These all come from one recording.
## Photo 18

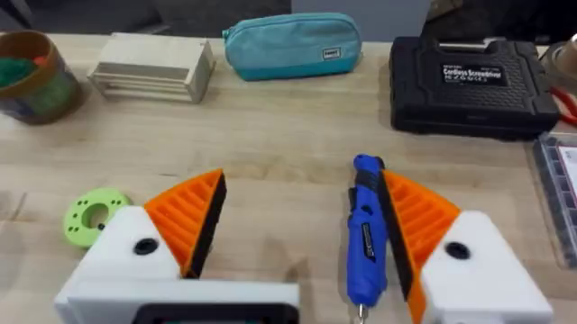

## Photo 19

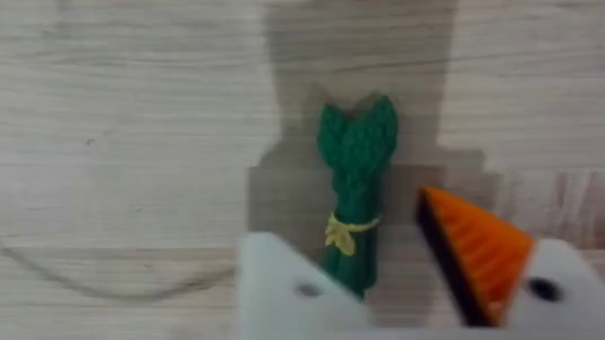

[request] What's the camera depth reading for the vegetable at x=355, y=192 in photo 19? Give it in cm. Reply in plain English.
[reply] 17.7 cm, roughly.
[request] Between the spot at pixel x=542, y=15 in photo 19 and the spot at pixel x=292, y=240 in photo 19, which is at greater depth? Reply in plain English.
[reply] The spot at pixel x=292, y=240 in photo 19 is deeper.
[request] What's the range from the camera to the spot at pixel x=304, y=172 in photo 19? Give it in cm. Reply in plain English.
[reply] About 19.6 cm.
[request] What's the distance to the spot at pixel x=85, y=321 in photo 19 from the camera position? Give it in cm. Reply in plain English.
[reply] That's 22.4 cm.
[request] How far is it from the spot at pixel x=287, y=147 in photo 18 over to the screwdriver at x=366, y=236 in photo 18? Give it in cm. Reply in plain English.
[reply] Just about 19.4 cm.
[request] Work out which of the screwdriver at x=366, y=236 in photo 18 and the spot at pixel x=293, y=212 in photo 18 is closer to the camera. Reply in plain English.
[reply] The screwdriver at x=366, y=236 in photo 18 is closer.
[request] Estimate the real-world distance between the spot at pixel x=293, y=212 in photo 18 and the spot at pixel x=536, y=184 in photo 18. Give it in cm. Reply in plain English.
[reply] Estimated: 35.3 cm.
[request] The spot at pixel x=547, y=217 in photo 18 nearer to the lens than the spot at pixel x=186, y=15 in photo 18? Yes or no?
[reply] Yes
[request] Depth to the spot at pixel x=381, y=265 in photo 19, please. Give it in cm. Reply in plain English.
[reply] It's about 22.2 cm away.
